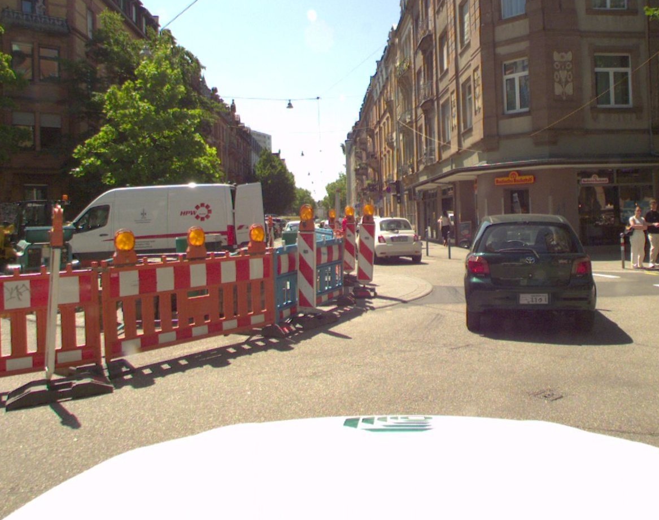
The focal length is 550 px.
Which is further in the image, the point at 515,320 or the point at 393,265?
the point at 393,265

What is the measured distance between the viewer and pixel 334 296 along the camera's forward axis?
8.55 meters

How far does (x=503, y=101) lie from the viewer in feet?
64.5

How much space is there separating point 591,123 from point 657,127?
2.54m

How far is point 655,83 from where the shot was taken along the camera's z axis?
716 inches

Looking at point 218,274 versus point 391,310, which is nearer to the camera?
point 218,274

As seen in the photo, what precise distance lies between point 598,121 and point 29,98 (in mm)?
27588

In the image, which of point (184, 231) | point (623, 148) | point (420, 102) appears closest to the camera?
point (184, 231)

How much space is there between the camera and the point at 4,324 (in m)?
8.90

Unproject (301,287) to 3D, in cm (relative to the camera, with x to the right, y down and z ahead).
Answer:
(-37, 36, 793)

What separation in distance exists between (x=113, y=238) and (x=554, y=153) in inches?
575

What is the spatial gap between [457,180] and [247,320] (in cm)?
1862

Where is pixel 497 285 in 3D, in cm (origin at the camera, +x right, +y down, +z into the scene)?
(211, 31, 668)

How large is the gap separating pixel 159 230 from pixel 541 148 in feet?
43.0

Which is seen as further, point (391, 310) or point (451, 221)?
point (451, 221)

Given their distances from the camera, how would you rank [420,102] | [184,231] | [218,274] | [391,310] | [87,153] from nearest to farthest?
[218,274] < [391,310] < [184,231] < [87,153] < [420,102]

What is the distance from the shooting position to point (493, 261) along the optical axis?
6677mm

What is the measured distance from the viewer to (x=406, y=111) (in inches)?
1713

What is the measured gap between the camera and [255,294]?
812cm

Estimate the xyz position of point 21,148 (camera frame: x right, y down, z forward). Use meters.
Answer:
(-13.96, -5.12, 26.17)

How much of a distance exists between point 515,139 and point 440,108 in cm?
1047

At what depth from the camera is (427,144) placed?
34.6 m

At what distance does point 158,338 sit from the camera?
6292 millimetres
